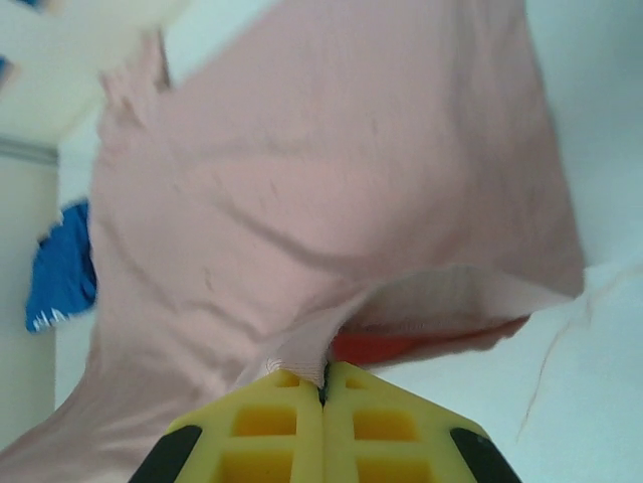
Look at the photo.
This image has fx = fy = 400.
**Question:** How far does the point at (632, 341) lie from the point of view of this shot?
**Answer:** about 188 millimeters

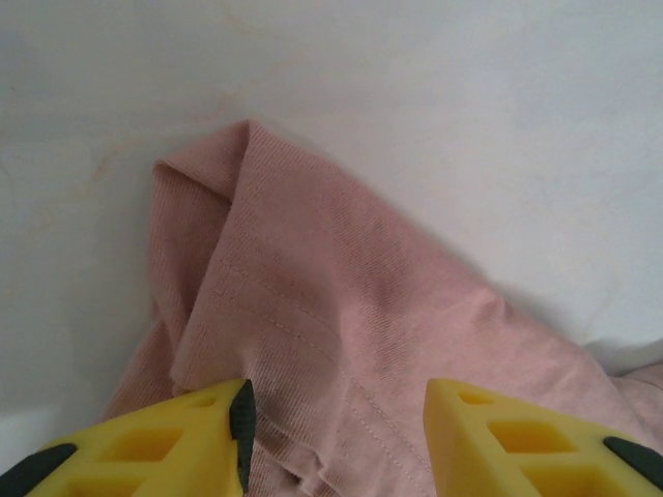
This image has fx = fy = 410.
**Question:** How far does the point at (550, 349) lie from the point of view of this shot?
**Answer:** about 138 millimeters

